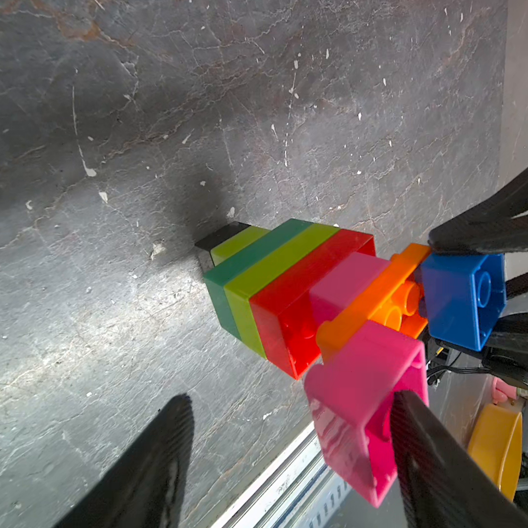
| left or right from the gripper to the pink brick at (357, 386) | Right |
| required vertical gripper shift to the pink brick, wrist frame | 1.7 cm up |
